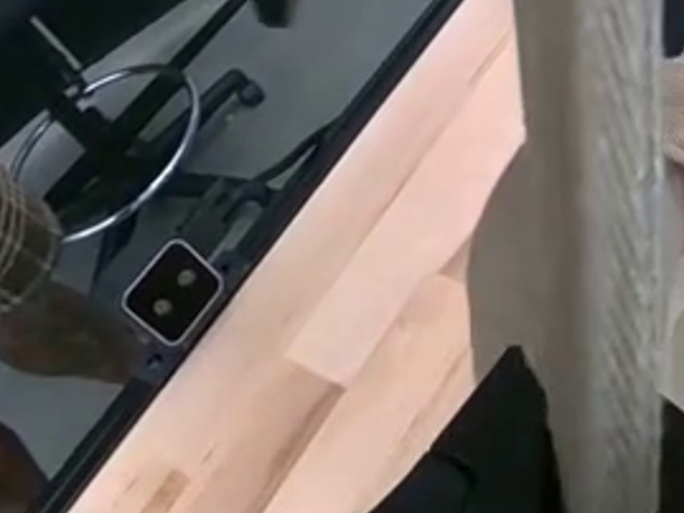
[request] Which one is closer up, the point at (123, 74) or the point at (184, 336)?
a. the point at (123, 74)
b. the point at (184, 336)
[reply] b
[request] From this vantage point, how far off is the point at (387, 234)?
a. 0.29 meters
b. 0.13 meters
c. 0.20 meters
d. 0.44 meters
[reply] d
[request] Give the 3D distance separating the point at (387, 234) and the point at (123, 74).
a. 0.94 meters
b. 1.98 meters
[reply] b
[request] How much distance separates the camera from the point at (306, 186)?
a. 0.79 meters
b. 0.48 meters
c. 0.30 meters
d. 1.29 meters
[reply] b
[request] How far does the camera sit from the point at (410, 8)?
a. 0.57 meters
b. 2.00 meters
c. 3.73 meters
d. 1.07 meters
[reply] b
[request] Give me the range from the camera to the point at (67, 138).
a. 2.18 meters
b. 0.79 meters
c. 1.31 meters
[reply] a
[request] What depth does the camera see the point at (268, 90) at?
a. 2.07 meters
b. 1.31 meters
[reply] a
